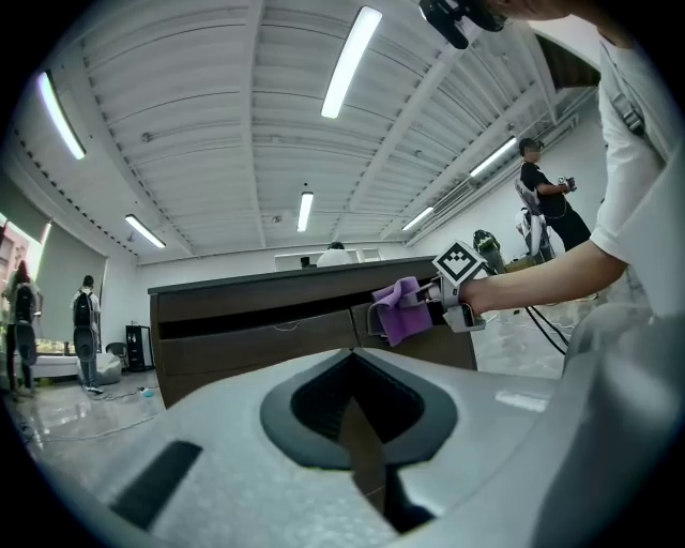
distance camera to the surface at x=252, y=291 (metres) = 0.26
the surface at x=359, y=227 observed depth (metres) = 4.63
farther from camera (the surface at x=387, y=245 vs the surface at x=217, y=265) = surface at x=387, y=245
the surface at x=397, y=265 to the surface at x=379, y=303 depth separation (metres) = 0.08
depth of the surface at x=204, y=263 (metres) = 3.34
